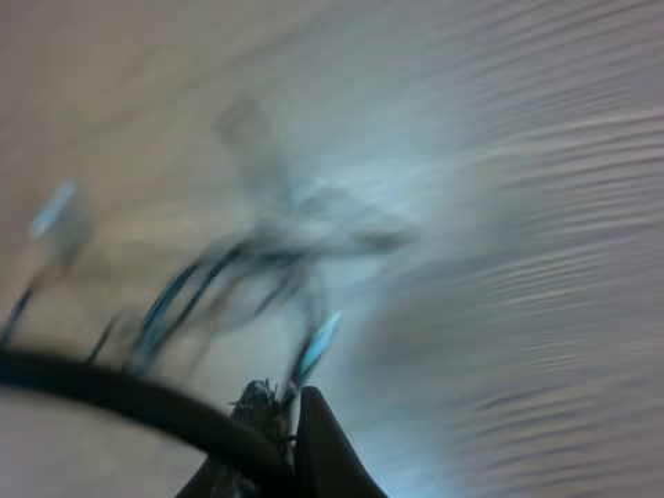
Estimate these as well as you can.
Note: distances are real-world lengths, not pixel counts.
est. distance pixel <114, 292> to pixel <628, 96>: 14.9 in
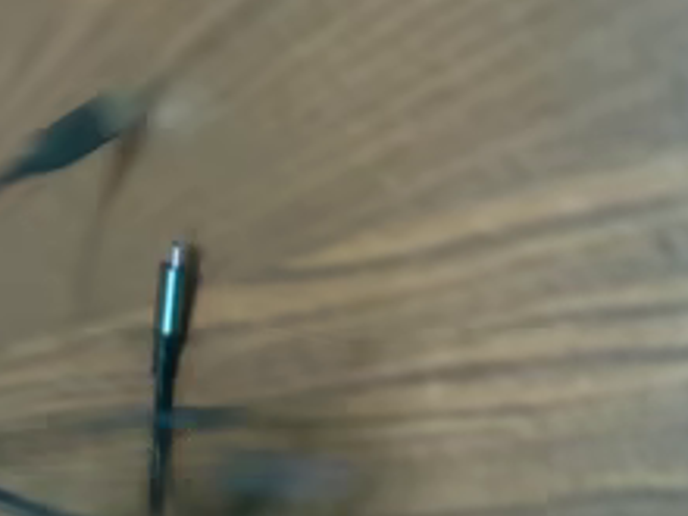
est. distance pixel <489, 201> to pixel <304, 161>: 2.6 in
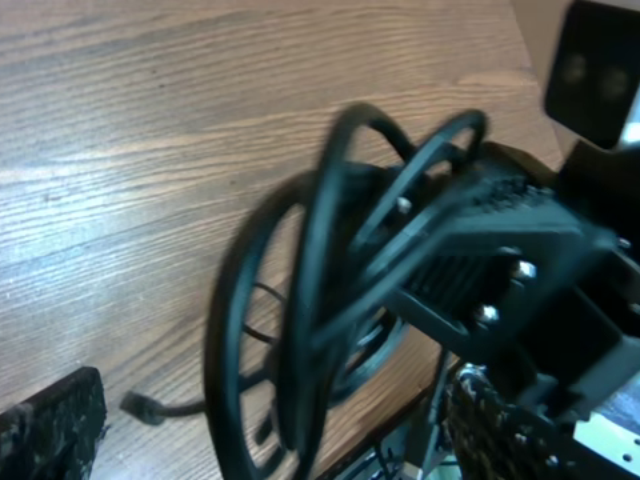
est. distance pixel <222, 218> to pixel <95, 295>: 5.3 in
